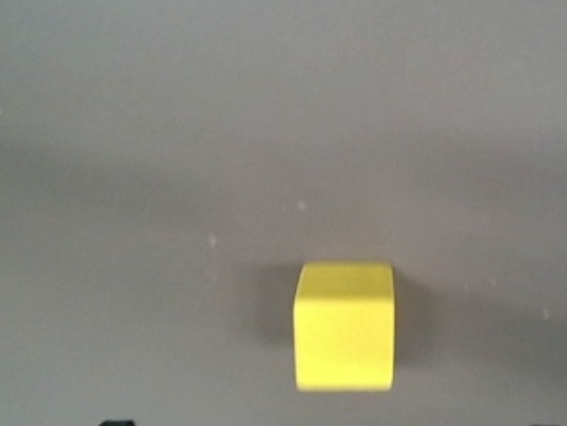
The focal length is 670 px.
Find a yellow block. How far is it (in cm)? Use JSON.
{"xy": [342, 299], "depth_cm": 32.9}
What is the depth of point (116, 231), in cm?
36.6
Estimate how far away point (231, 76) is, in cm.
34.0
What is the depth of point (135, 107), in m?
0.346
